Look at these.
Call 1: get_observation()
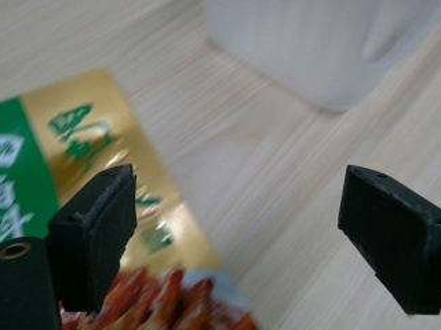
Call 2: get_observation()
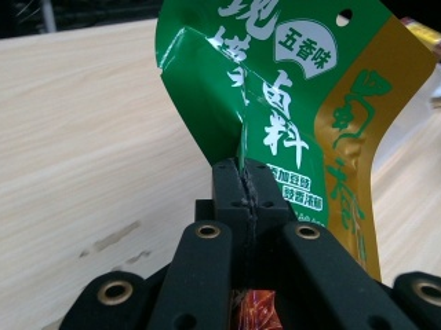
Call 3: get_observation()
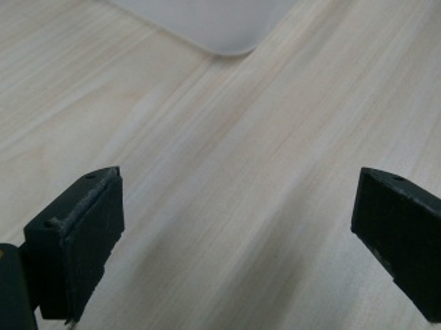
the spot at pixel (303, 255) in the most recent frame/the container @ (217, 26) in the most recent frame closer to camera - the spot at pixel (303, 255) in the most recent frame
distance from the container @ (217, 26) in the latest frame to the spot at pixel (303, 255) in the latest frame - 13.8 cm
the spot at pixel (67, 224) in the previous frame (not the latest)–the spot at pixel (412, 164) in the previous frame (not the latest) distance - 38.7 cm
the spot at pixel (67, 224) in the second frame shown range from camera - 23.1 cm
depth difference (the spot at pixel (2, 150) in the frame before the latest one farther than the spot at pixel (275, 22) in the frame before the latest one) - 12.3 cm
